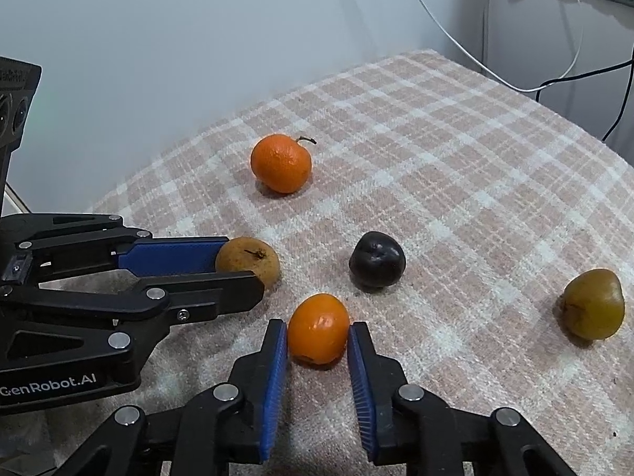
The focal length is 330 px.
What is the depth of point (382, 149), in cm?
21.0
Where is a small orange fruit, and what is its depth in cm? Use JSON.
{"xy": [318, 327], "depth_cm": 11.8}
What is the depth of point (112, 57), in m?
0.189
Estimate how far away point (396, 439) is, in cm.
6.6
